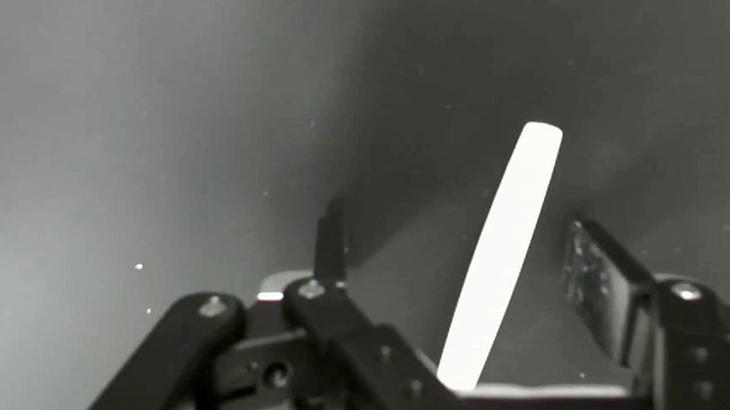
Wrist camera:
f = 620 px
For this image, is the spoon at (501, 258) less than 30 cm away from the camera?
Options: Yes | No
Yes

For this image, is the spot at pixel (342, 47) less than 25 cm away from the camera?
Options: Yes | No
Yes

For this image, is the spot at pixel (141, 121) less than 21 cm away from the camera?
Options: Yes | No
Yes

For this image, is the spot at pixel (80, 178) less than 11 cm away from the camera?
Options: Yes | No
No

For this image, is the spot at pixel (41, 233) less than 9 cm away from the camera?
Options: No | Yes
No

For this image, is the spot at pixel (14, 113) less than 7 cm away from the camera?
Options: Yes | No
No

